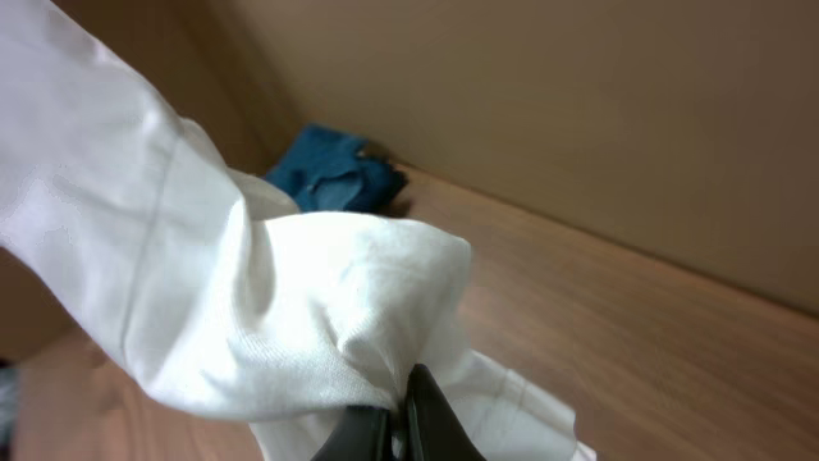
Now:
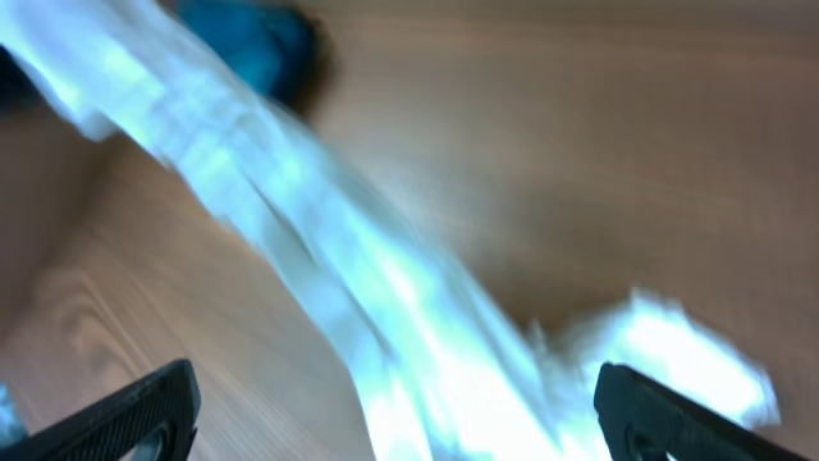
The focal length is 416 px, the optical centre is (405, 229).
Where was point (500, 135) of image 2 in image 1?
[530, 324]
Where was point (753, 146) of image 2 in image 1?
[760, 415]
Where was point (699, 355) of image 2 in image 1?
out of view
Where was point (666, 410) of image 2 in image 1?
on the gripper
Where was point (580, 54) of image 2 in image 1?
[615, 276]
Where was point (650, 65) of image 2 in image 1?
[675, 306]
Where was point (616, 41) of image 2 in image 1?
[648, 275]
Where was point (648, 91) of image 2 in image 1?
[669, 328]
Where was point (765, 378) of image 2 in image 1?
out of view
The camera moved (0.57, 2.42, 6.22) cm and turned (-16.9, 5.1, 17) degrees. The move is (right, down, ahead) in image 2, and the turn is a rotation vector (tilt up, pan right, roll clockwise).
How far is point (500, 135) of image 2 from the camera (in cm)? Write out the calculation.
In image 1: (530, 324)
Lens distortion: small
Corrected for the turn = (530, 324) rotated by (16.9, -5.1, -17) degrees = (493, 167)
Disparity in y = 167 - 135 = 32 px
Pixels from centre = 167 - 229 = -62 px
Depth = (focal length * move down - pixels from centre * move ahead) / disparity = (416 * 2.42 - (-62) * 6.22) / 32 = (1006.72 - (-385.64)) / 32 = 1392.36 / 32 = 43.5 cm
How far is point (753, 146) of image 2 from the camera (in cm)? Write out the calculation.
In image 1: (760, 415)
Lens distortion: small
Corrected for the turn = (760, 415) rotated by (16.9, -5.1, -17) degrees = (704, 184)
Disparity in x = 704 - 753 = -49 px
Pixels from centre = 704 - 405 = 299 px
Depth = (focal length * move right - pixels from centre * move ahead) / disparity = (416 * 0.57 - 299 * 6.22) / (-49) = (237.12 - 1859.78) / (-49) = -1622.66 / (-49) = 33.1 cm
